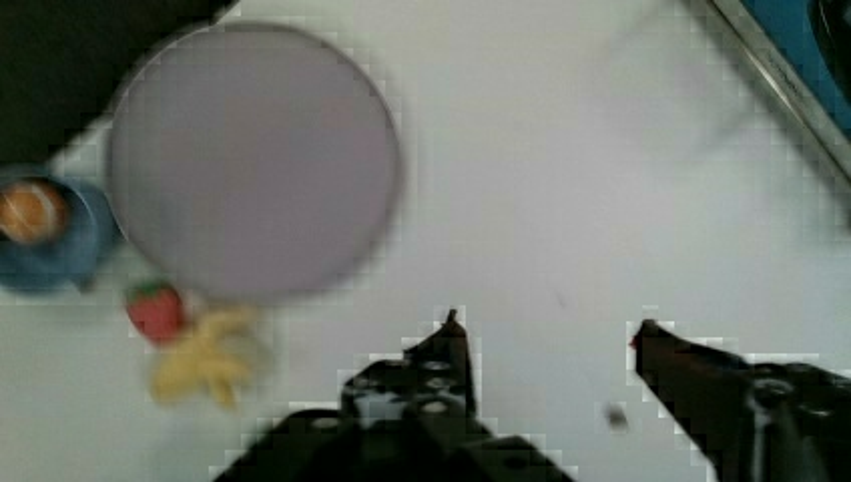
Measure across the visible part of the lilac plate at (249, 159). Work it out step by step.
Actual size ≈ 24.6 cm
Edges: (106, 147), (402, 176)
Size in pixels = sqrt((402 - 106)^2 + (176 - 147)^2) = 297 px
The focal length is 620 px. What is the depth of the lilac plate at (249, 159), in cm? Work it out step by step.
Depth = focal length * actual size / size in pixels = 620 * 24.6 / 297 = 51.4 cm
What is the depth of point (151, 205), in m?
0.52
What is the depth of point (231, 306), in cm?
53.0
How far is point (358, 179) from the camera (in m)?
0.53
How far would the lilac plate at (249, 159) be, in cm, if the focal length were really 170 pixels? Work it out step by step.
Depth = focal length * actual size / size in pixels = 170 * 24.6 / 297 = 14.1 cm
